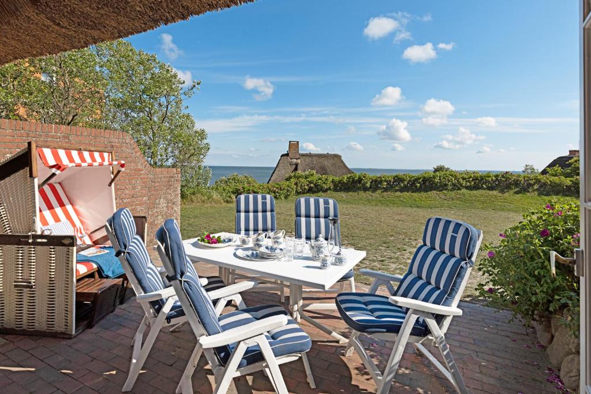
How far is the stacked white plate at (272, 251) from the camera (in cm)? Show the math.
Edges: (258, 252), (283, 252)
Physical size ≈ 23.0 cm
Size in the image = 283 - 258 = 25 px
Focal length ≈ 340 px
Depth = focal length · physical size / size in the image = 340 · 23.0 / 25 = 312.8 cm
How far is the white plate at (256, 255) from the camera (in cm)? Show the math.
Edges: (234, 254), (273, 259)
Physical size ≈ 35.9 cm
Size in the image = √((273 - 234)² + (259 - 254)²) = 39 px
Depth = focal length · physical size / size in the image = 340 · 35.9 / 39 = 313.0 cm
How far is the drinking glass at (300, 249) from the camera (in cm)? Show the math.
Edges: (299, 238), (299, 258)
Physical size ≈ 20.1 cm
Size in the image = 258 - 238 = 20 px
Depth = focal length · physical size / size in the image = 340 · 20.1 / 20 = 341.7 cm
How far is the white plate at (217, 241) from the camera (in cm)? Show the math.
Edges: (196, 241), (237, 239)
Physical size ≈ 41.3 cm
Size in the image = √((237 - 196)² + (241 - 239)²) = 41 px
Depth = focal length · physical size / size in the image = 340 · 41.3 / 41 = 342.5 cm
